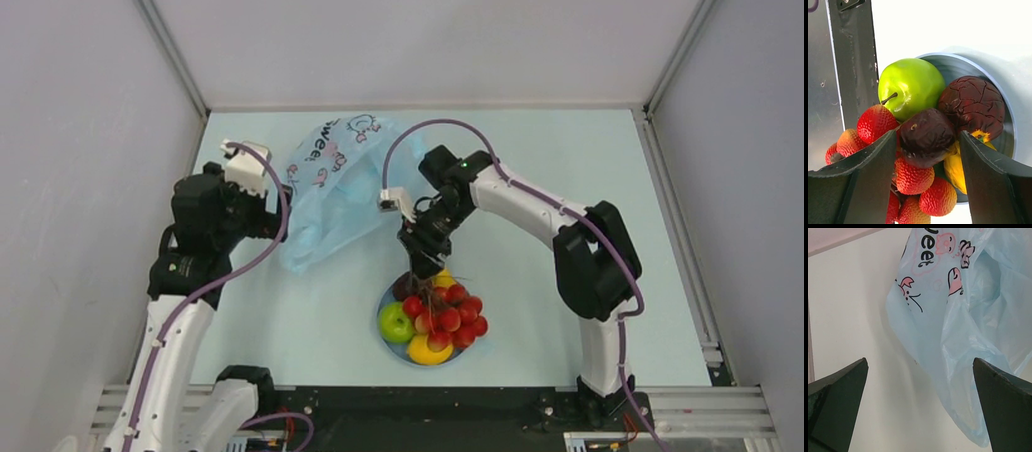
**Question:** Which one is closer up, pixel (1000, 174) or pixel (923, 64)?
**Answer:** pixel (1000, 174)

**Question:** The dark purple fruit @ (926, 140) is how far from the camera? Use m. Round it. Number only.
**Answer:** 0.15

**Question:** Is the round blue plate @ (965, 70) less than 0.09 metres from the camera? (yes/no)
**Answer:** No

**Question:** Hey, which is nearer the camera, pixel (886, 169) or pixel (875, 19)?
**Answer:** pixel (886, 169)

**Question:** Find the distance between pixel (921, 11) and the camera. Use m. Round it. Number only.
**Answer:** 0.25

